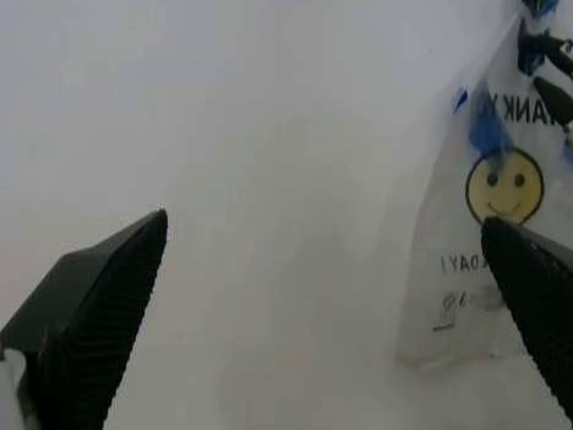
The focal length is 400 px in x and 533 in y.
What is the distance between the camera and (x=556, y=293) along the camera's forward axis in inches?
3.62

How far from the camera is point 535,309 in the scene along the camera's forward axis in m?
0.10

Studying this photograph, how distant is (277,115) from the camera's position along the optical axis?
0.48 m

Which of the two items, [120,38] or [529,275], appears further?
[120,38]

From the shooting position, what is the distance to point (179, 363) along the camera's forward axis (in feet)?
1.75

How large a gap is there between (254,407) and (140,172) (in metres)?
0.28

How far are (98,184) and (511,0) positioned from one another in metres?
0.53

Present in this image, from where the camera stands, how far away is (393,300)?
0.54 metres

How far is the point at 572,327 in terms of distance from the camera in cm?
8.8

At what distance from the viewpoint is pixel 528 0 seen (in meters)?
0.46

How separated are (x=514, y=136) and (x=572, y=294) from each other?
1.623ft

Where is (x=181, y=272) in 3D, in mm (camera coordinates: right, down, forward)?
(-135, 56, 511)

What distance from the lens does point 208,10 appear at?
458 millimetres

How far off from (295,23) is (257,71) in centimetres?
6.1

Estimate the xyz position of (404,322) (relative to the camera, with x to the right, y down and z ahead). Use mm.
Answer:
(165, 113, 548)

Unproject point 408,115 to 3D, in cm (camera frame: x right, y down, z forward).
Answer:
(15.3, -9.3, 49.7)

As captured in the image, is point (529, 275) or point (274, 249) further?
point (274, 249)

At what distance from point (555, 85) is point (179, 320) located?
519 mm

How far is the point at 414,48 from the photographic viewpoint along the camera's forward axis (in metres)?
0.48

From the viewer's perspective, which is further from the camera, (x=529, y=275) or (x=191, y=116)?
(x=191, y=116)

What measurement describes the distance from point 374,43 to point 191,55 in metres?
0.22
